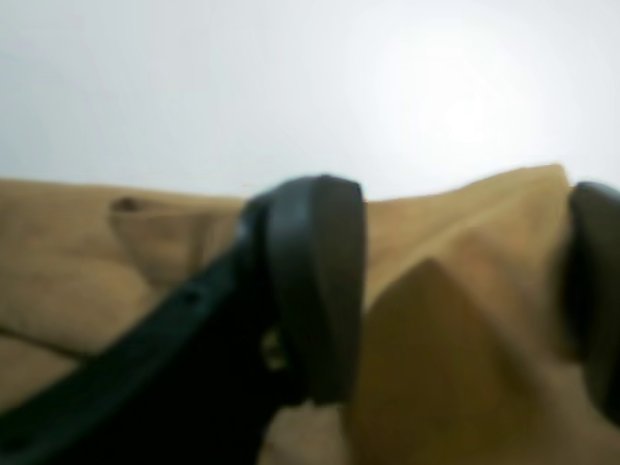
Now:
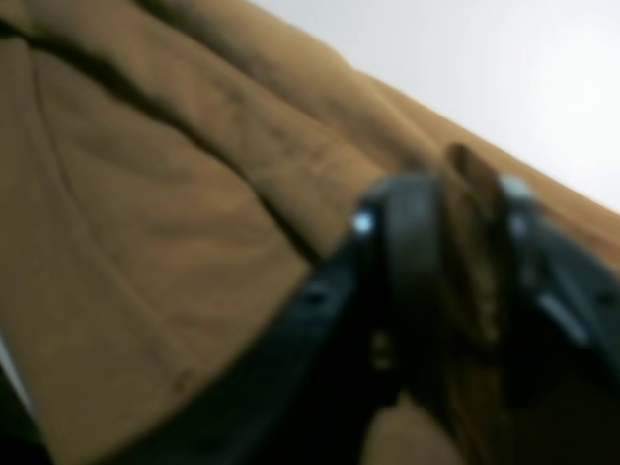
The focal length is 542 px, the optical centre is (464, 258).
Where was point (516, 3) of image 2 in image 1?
[204, 134]
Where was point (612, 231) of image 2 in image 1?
hidden
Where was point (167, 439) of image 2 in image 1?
on the gripper
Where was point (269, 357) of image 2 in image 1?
on the gripper
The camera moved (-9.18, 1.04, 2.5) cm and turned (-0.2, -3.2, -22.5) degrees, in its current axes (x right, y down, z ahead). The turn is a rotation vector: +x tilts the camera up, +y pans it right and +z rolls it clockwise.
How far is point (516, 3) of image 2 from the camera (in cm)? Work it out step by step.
In image 1: (204, 134)
Lens distortion: small
Without the rotation = (204, 134) rotated by (0.2, 3.2, 22.5) degrees = (305, 52)
Disparity in x = 305 - 516 = -211 px
Pixels from centre = 305 - 464 = -159 px
Depth = (focal length * move right - pixels from centre * move ahead) / disparity = (542 * (-9.18) - (-159) * 2.5) / (-211) = (-4975.56 - (-397.5)) / (-211) = -4578.06 / (-211) = 21.7 cm
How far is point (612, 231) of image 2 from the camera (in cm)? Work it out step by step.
In image 1: hidden, so can't triangulate
Depth by eye: about 16.5 cm
